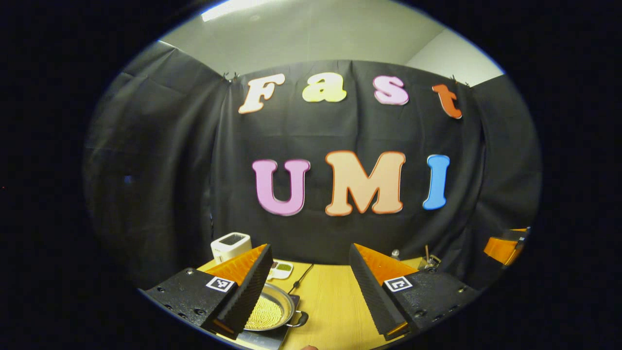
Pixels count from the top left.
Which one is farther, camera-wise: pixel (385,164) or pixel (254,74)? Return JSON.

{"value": "pixel (254,74)"}

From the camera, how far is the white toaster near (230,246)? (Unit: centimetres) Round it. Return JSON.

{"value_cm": 56}

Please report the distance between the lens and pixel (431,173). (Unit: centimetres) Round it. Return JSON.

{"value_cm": 59}

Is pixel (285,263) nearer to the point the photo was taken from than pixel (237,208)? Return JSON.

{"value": true}

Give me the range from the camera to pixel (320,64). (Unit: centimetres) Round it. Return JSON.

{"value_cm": 69}

